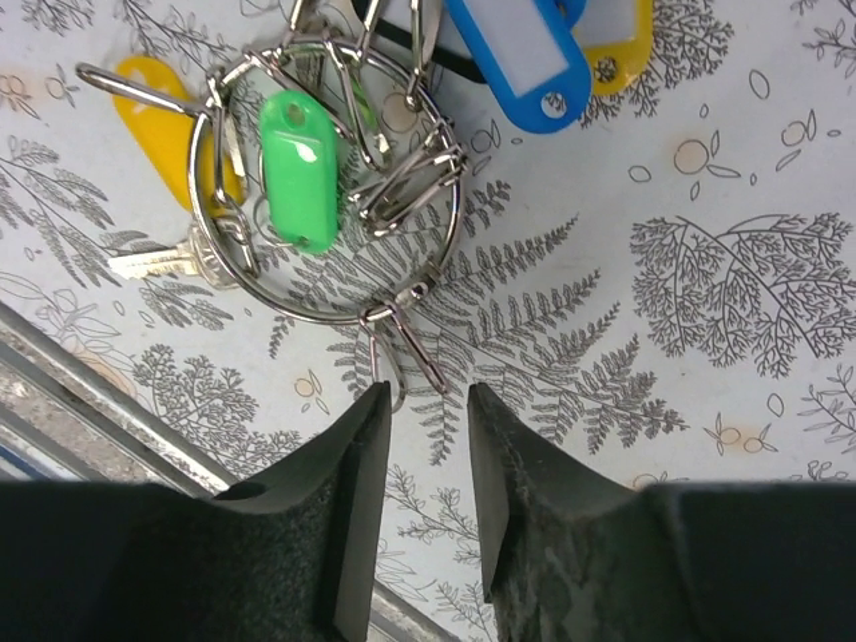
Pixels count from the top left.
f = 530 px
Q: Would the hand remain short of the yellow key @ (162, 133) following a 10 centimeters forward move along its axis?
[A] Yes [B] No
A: B
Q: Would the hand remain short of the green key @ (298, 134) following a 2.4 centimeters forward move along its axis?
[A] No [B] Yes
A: B
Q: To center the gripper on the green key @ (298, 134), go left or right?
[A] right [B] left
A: B
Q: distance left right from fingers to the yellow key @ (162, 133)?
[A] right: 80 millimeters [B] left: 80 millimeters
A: B
